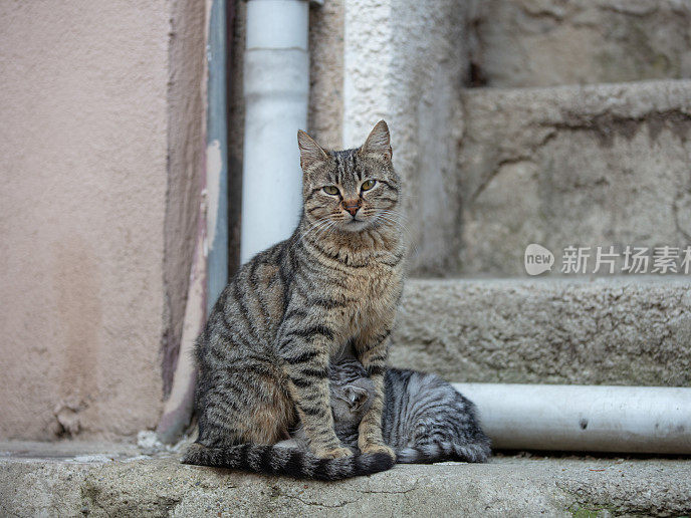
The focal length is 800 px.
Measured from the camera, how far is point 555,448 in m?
3.53

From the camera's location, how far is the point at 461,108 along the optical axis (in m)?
5.08

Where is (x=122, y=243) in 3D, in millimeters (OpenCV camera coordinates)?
(-1091, -76, 3912)

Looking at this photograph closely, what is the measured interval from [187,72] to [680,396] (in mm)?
2742

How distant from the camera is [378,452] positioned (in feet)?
10.3

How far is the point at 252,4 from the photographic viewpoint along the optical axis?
4098 millimetres

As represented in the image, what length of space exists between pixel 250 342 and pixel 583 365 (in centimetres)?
158

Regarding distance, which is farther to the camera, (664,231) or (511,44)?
(511,44)

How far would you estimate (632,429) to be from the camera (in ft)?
10.9

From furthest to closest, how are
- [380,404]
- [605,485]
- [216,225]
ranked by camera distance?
1. [216,225]
2. [380,404]
3. [605,485]

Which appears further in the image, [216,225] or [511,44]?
[511,44]

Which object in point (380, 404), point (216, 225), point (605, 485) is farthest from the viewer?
point (216, 225)

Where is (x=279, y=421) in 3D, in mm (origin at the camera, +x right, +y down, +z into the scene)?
(-274, 676, 3340)

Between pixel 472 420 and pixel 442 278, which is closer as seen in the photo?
pixel 472 420

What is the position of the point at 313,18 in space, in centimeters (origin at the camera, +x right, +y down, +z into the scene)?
(-17, -128, 427)

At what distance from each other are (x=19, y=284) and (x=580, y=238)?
3143 millimetres

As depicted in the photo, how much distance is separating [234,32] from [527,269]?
2178 mm

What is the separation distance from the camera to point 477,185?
506 centimetres

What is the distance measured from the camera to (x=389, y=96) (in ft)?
13.5

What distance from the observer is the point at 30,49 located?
402 centimetres

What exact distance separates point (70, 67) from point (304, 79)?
3.82 feet

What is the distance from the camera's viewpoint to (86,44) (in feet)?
13.1

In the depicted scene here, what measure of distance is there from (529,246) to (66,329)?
106 inches
